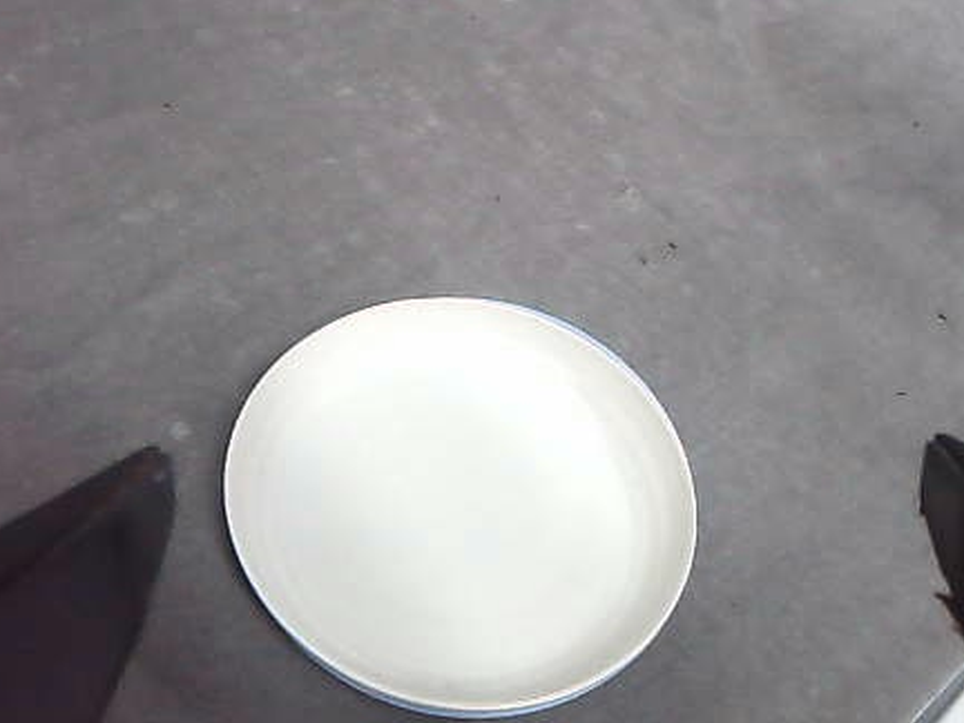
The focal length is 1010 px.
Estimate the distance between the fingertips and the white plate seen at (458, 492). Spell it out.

Fourteen inches

